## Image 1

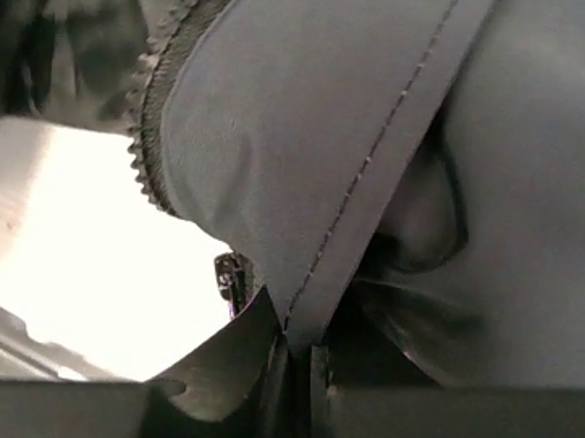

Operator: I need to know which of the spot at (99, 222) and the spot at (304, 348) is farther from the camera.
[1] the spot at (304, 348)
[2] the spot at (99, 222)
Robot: [2]
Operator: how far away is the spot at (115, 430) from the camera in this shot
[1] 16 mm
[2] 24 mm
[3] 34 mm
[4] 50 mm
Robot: [3]
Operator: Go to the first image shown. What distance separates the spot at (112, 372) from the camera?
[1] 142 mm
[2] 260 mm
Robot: [2]
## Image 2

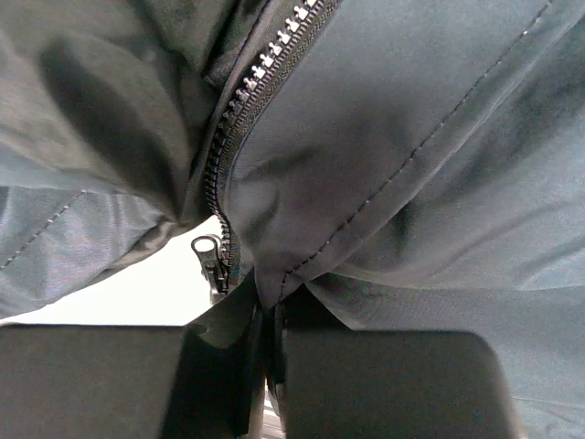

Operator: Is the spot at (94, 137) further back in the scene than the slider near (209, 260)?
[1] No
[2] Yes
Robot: [1]
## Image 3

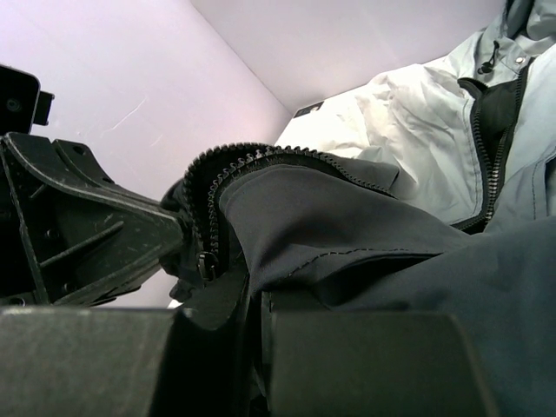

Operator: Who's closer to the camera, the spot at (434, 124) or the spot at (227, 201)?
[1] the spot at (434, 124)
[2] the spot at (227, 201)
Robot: [2]
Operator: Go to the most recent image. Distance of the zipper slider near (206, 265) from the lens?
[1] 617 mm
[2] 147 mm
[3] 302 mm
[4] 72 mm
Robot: [2]
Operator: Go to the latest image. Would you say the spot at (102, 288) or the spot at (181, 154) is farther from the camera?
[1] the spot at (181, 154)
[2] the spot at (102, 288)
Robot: [1]
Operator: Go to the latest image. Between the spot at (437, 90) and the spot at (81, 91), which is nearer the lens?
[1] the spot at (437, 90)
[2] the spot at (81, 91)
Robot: [1]
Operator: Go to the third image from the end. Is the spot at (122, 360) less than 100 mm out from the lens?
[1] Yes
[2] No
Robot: [2]
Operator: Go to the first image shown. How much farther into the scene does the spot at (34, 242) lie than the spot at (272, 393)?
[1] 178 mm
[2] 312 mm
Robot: [1]
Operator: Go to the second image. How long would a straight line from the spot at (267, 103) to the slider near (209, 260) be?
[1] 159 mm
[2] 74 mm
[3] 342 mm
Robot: [2]
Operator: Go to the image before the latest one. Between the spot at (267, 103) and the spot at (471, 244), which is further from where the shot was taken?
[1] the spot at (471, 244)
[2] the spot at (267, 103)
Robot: [1]
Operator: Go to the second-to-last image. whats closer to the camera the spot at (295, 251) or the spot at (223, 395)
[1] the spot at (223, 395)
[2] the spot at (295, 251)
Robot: [1]
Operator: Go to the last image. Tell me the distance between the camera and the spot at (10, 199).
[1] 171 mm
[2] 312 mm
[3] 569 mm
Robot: [1]
